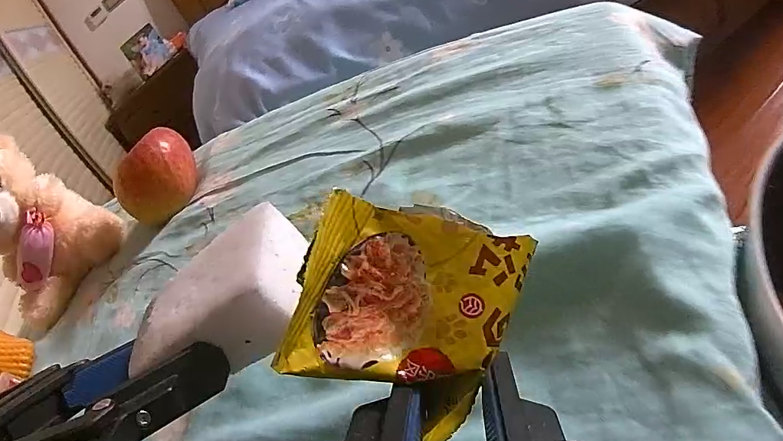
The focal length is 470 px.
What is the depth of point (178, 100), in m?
1.87
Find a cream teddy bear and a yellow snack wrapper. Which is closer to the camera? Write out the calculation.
Cream teddy bear: pixel (53, 233), depth ≈ 38.8 cm
Yellow snack wrapper: pixel (410, 296), depth ≈ 10.2 cm
Depths: 10.2 < 38.8
Closer: yellow snack wrapper
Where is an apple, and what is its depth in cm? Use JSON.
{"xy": [155, 178], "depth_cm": 36.8}
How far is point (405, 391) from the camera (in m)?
0.09
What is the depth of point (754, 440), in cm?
10.4
